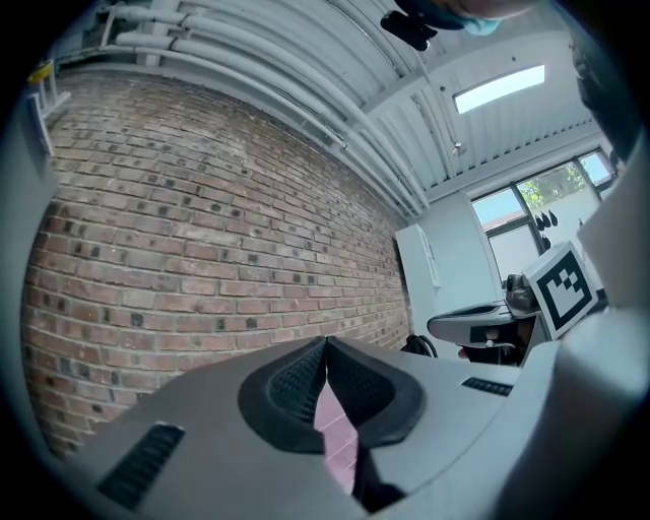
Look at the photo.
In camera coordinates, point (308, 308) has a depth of 66 centimeters.
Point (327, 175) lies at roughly 111 centimeters from the camera.
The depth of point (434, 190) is 224 centimeters.
